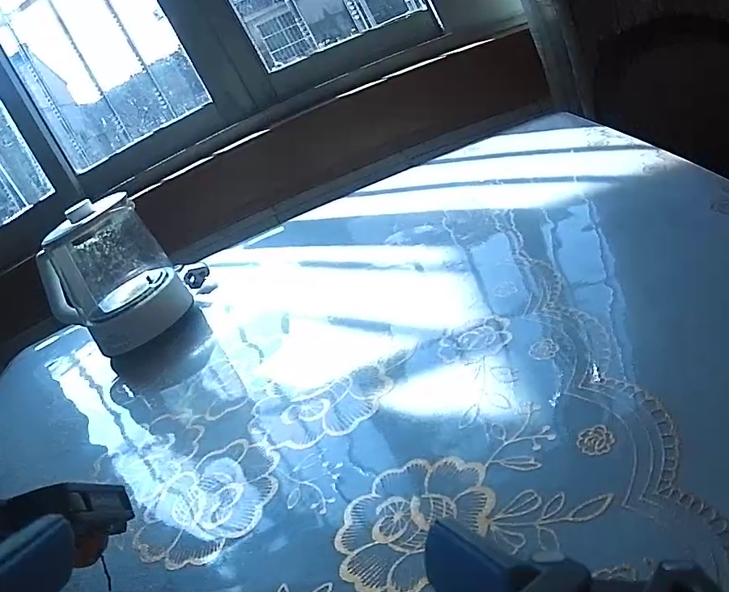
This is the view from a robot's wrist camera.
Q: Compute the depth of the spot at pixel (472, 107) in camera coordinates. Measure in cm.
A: about 116.8 cm
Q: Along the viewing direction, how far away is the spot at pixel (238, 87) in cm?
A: about 124.1 cm
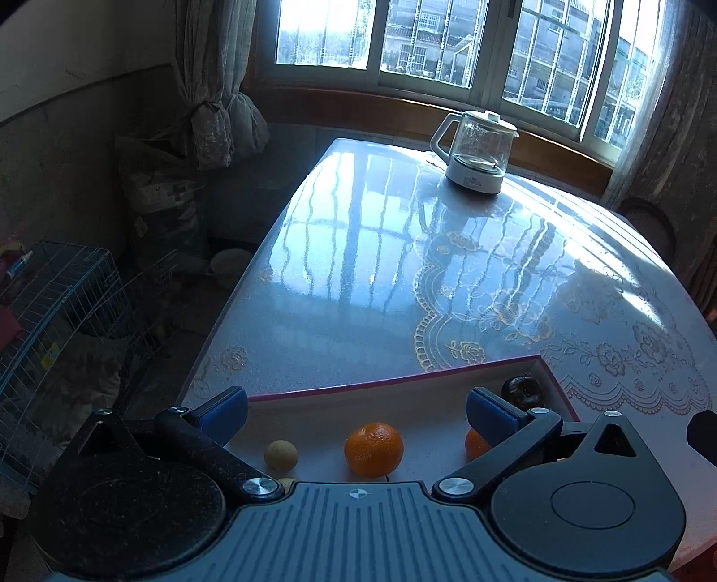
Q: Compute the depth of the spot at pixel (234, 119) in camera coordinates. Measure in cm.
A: about 102.4 cm
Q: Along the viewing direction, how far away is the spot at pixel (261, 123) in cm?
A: about 111.2 cm
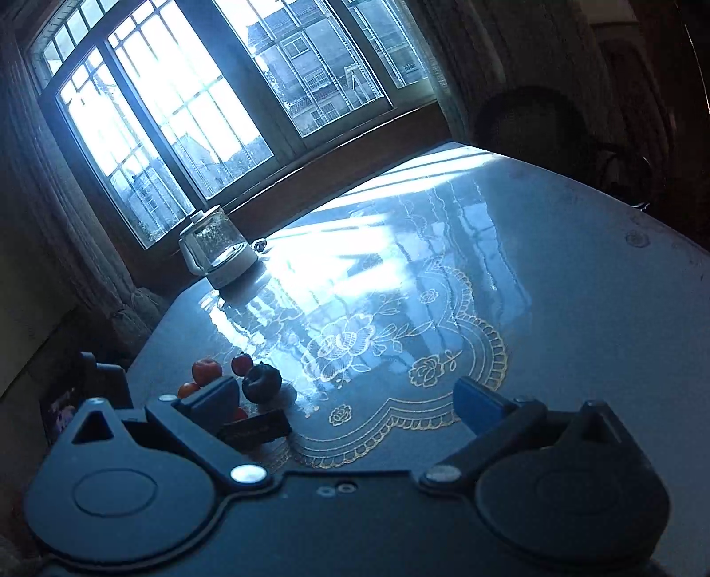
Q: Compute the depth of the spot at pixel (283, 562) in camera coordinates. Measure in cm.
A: about 3.6 cm
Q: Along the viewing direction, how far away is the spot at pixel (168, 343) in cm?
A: about 65.8 cm
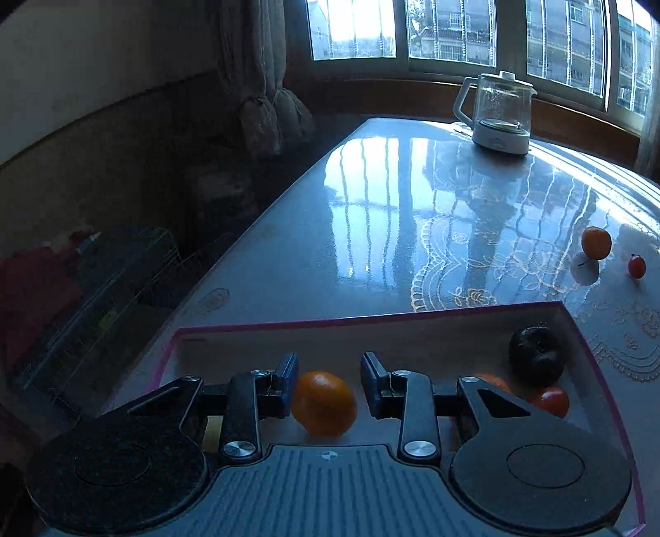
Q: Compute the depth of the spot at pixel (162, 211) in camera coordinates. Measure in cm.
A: about 139.3 cm
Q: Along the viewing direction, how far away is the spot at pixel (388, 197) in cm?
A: about 39.6 cm
